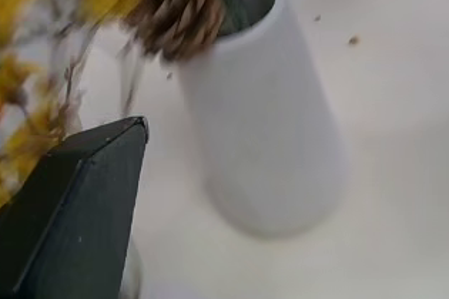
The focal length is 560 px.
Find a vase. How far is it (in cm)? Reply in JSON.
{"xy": [272, 150], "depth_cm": 27.0}
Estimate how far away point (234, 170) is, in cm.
28.1
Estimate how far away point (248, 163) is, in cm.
27.5
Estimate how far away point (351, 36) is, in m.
0.414
